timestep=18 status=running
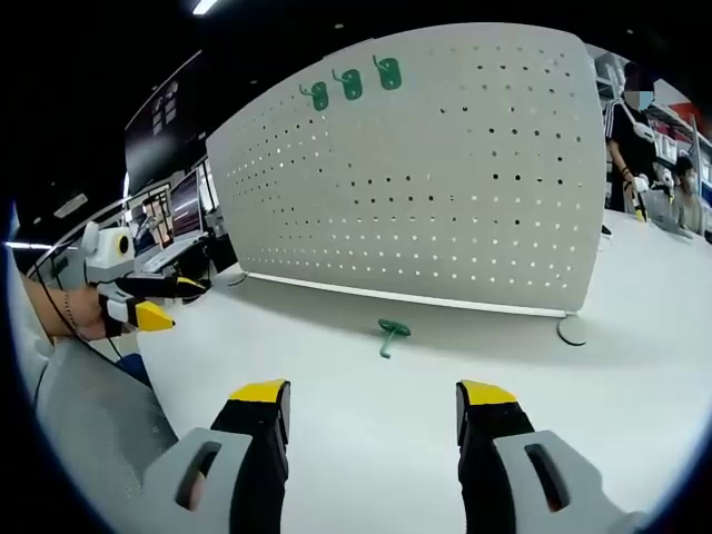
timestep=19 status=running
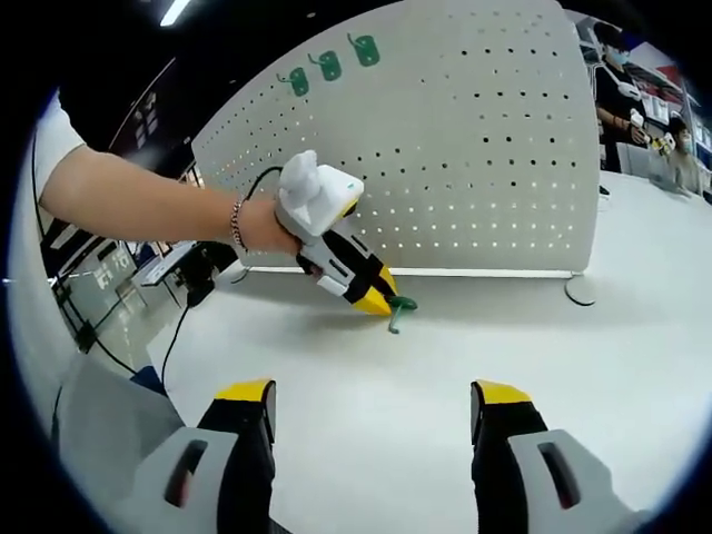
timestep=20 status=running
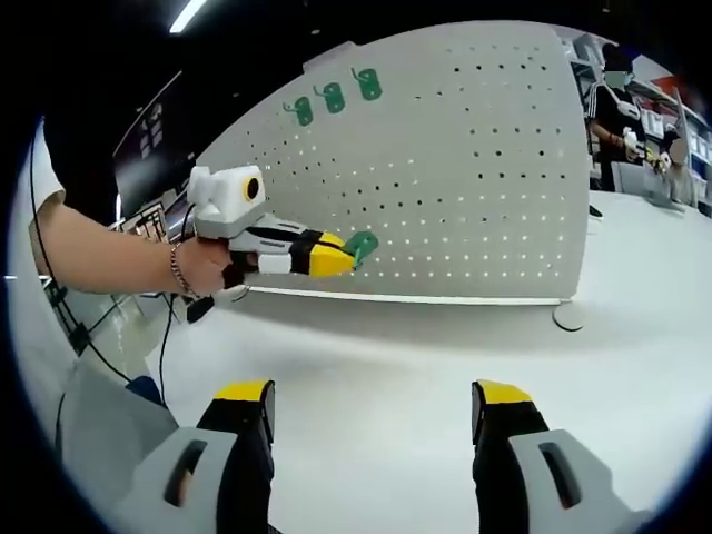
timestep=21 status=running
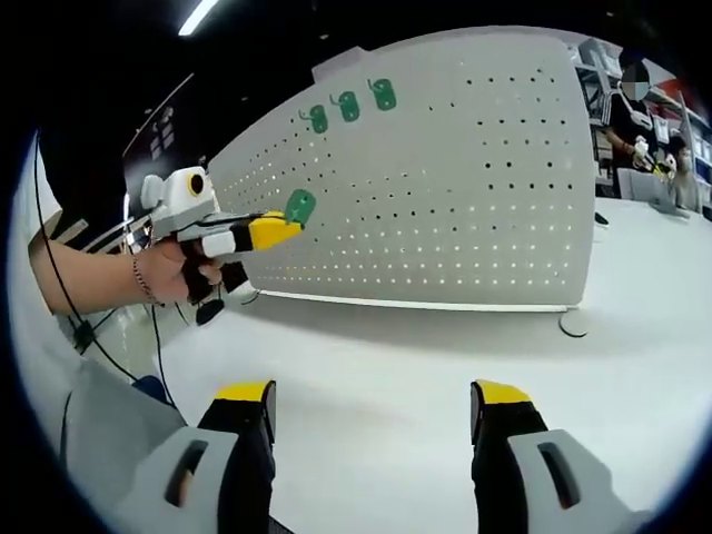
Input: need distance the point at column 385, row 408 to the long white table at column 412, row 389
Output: Approx. 1.5 inches
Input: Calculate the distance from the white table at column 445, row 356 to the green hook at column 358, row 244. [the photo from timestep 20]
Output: Approx. 6.4 inches
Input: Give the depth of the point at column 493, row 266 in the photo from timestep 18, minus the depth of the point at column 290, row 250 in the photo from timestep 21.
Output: -7.0 inches
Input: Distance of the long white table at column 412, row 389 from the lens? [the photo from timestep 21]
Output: Approx. 9.4 inches
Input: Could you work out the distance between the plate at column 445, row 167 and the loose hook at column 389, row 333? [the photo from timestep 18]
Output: Approx. 8.4 inches
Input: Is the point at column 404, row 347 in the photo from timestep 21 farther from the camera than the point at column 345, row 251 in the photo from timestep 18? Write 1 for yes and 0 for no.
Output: 0
